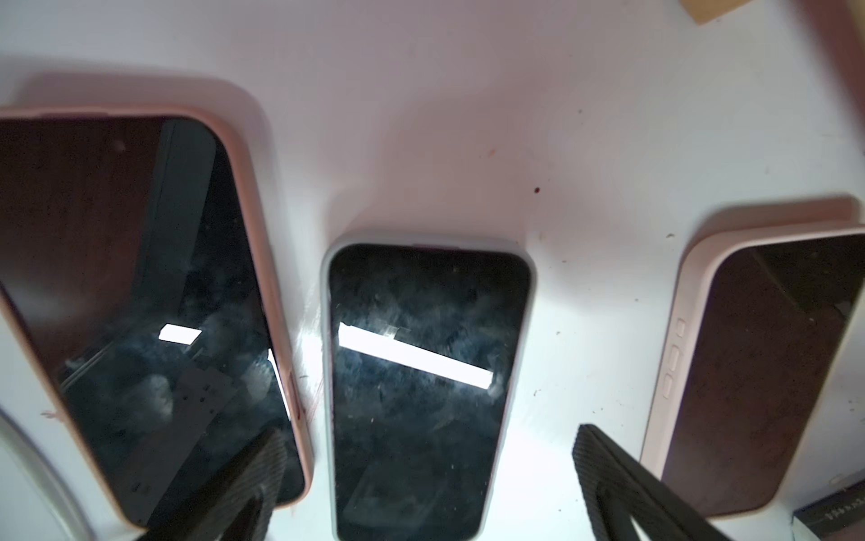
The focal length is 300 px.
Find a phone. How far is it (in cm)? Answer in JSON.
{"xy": [425, 307], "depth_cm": 11.6}
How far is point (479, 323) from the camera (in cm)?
12.1
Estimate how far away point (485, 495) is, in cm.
15.2
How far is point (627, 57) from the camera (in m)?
0.10
